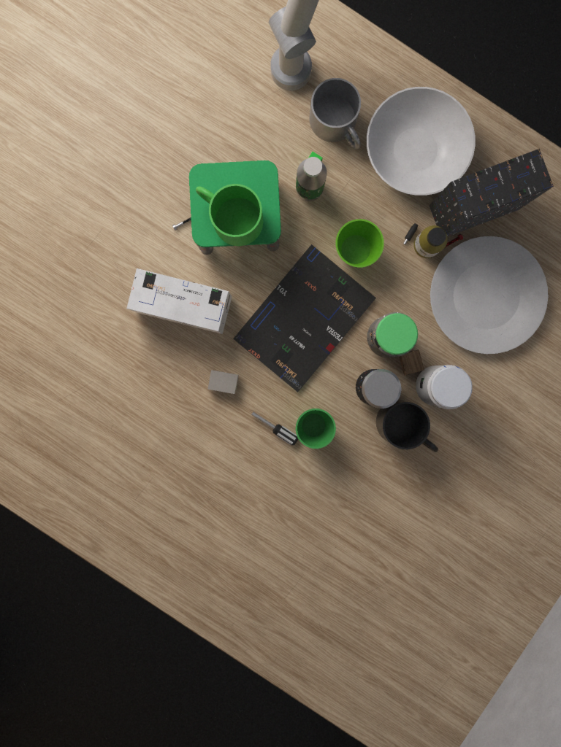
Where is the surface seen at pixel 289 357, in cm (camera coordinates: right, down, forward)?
(1.6, -2.8, 146.8)

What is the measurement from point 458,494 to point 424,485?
0.212 ft

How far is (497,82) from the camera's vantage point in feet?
7.46

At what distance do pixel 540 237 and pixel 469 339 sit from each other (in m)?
0.23

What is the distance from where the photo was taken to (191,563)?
58.29 inches

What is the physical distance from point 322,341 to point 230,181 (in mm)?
324

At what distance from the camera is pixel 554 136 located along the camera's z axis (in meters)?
2.27

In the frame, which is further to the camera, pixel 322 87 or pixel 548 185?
pixel 322 87

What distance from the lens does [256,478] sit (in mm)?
1480

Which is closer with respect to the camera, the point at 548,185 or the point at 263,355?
the point at 548,185

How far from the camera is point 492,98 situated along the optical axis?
2.27m

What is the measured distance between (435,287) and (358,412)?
0.26 m

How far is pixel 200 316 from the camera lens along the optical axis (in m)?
1.38

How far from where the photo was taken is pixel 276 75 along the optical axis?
144.2cm

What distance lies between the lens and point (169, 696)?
2.28 meters

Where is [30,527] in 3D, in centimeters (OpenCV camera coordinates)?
(-69.9, 43.2, 228.1)

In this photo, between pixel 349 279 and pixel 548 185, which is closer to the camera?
pixel 548 185
